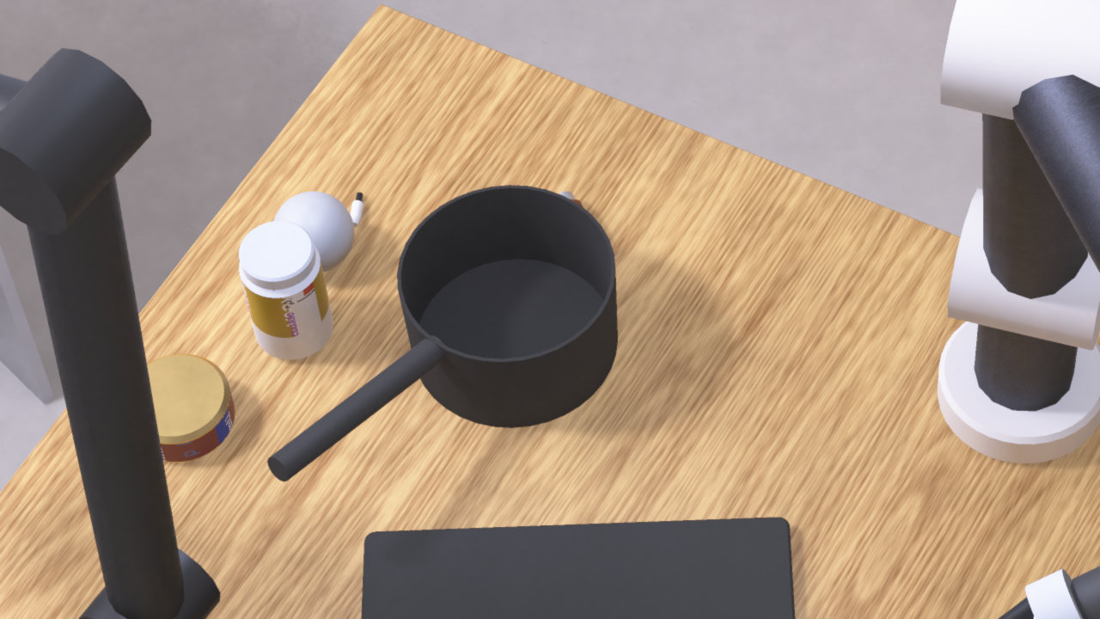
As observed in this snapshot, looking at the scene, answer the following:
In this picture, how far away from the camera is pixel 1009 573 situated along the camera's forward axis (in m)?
2.252

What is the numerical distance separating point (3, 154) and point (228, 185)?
202.1cm

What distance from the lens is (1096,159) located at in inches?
71.88

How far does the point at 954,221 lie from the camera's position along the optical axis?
3482 millimetres

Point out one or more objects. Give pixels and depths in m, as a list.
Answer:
- plug [357, 209]: 2.480 m
- can [190, 406]: 2.345 m

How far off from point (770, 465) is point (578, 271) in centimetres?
23.7

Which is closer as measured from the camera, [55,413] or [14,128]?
[14,128]

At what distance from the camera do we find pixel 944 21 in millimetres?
3659

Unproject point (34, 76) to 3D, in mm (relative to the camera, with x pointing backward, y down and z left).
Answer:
(-1600, -124, 275)

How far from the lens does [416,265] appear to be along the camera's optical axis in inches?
93.52

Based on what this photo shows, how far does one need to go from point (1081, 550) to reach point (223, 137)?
1.627m

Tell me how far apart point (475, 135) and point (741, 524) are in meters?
0.451

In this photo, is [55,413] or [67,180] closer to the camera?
[67,180]

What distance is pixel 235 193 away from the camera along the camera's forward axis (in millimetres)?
2511

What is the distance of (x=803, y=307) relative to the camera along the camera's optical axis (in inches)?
94.70

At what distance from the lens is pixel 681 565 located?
226.0 cm

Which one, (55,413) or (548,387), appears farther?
(55,413)

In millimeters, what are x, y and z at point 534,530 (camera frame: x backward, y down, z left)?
(-2286, 168, 11)
